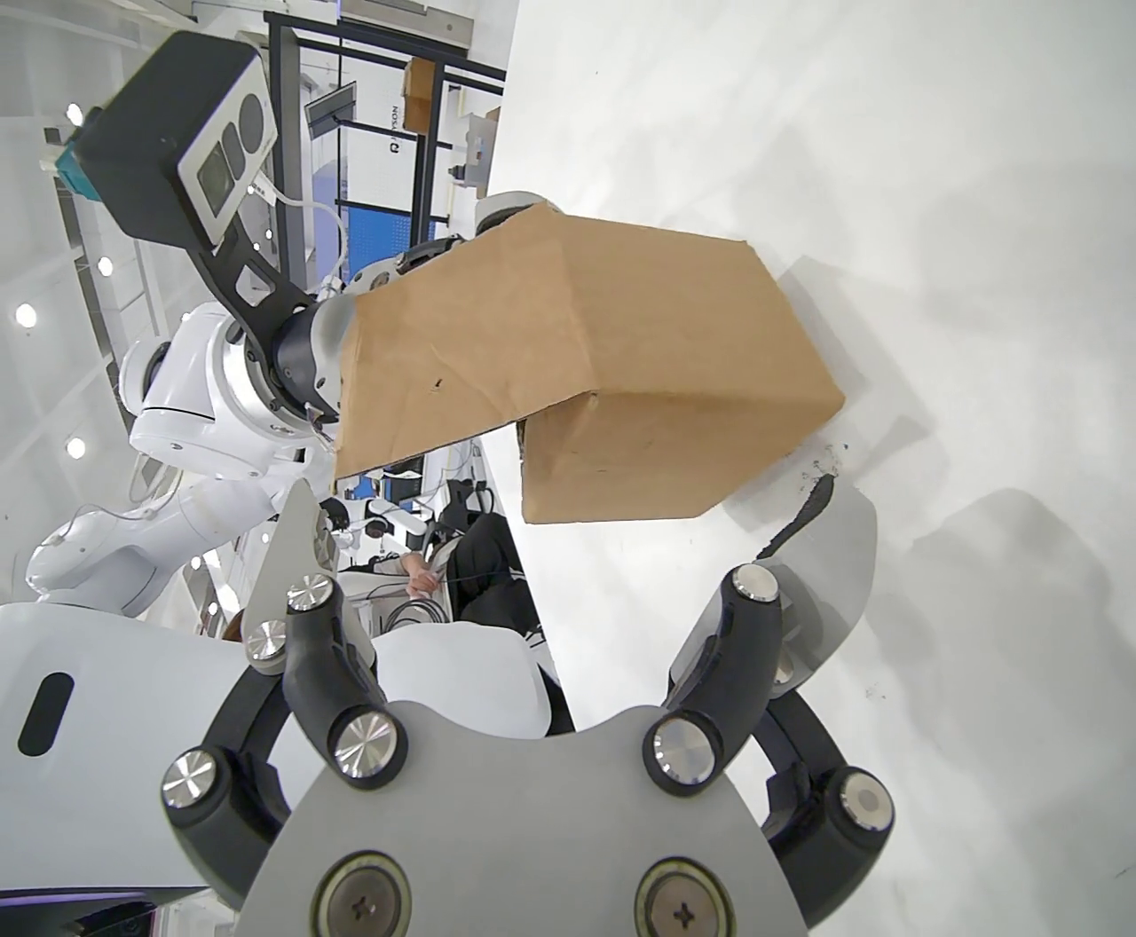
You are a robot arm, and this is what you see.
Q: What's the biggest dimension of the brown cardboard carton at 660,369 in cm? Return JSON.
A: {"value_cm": 16}
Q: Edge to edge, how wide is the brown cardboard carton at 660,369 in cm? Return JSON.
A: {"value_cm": 11}
